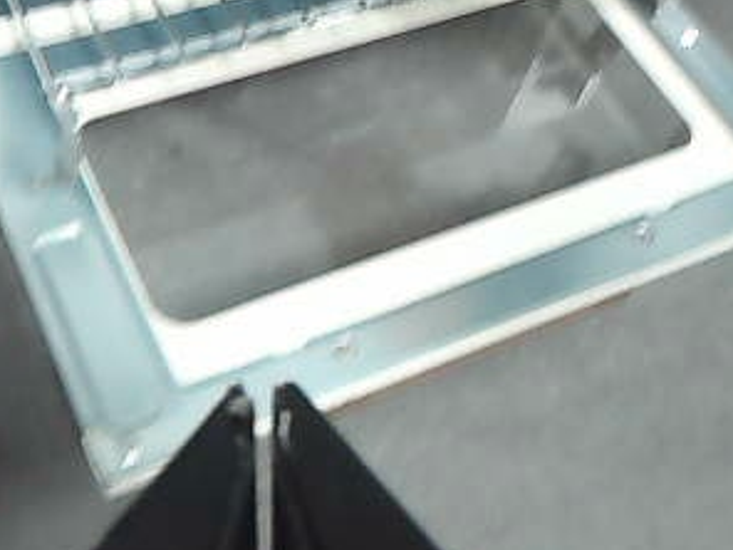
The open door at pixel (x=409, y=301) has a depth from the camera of 37.2 cm.
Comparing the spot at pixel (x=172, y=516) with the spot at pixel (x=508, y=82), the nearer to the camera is the spot at pixel (x=172, y=516).
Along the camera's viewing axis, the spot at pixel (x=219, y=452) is 10.3 cm out.
